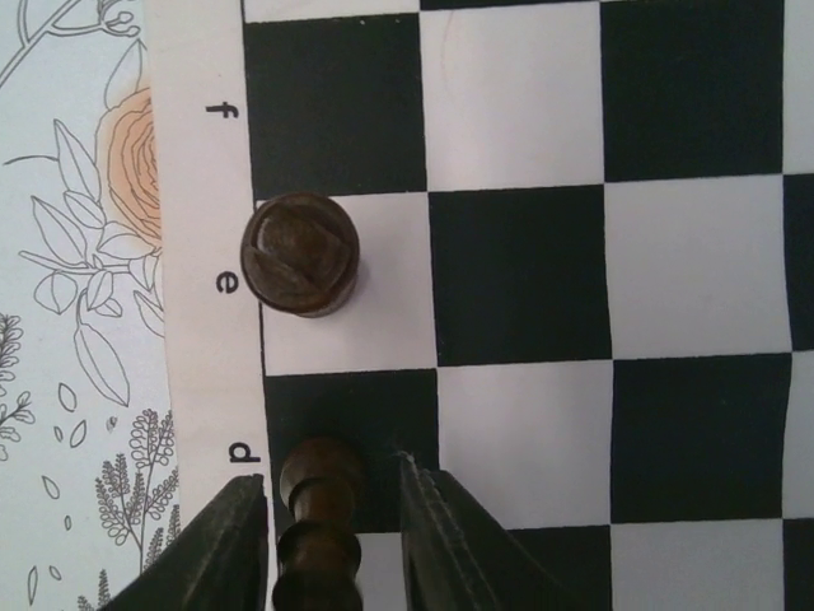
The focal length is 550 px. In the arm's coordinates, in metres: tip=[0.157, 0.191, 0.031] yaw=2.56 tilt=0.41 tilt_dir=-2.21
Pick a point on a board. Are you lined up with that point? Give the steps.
Board: at (588, 159)
Spot straight below the gripper: (345, 496)
Error right in the image ≈ 0.052 m
Error up in the image ≈ 0.064 m
Image right, in the arm's axes = (cos(yaw), sin(yaw)) = (cos(2.56), sin(2.56)) = (-0.836, 0.549)
Image up, in the arm's axes = (-sin(yaw), cos(yaw)) = (-0.549, -0.836)
Move = error right × image right + error up × image up = 0.052 × (-0.836, 0.549) + 0.064 × (-0.549, -0.836) = (-0.079, -0.025) m
Goal = tip + move = (0.157, 0.191) + (-0.079, -0.025) = (0.078, 0.166) m
Length of the move = √((-0.079)² + (-0.025)²) = 0.083 m
Lined up (within 0.02 m)? 0.083 ≥ 0.02, so no
